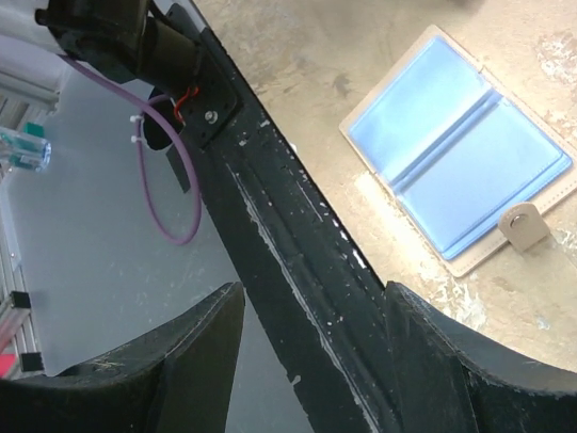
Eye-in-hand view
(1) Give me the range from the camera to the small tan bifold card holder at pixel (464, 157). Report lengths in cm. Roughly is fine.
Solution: 28
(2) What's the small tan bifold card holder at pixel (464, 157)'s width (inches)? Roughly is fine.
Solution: 4
